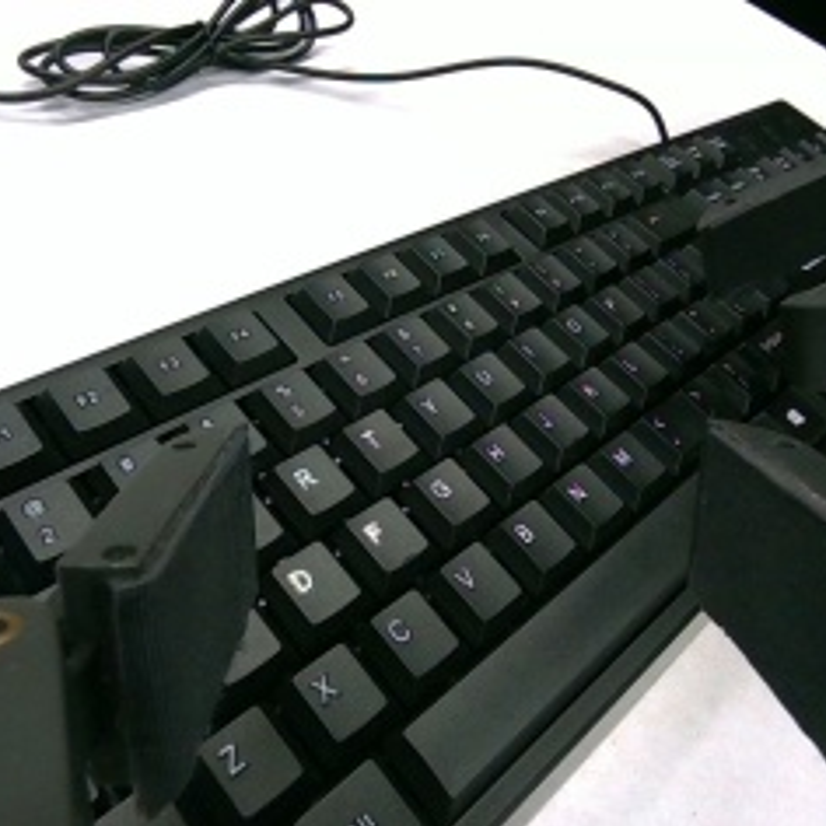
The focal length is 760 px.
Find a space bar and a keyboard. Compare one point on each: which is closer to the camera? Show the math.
Space bar: pixel (470, 733), depth: about 13.9 cm
Keyboard: pixel (474, 383), depth: about 19.1 cm
Depths: 13.9 < 19.1
Closer to the camera: space bar
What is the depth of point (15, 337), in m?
0.19
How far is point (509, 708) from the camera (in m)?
0.14
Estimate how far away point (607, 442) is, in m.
0.20
